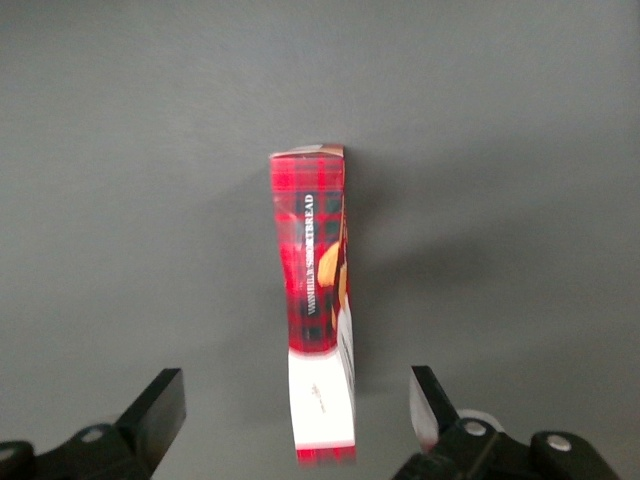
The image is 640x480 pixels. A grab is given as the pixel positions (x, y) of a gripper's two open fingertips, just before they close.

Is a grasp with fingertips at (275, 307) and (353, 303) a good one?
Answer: Yes

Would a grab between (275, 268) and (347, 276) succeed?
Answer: Yes

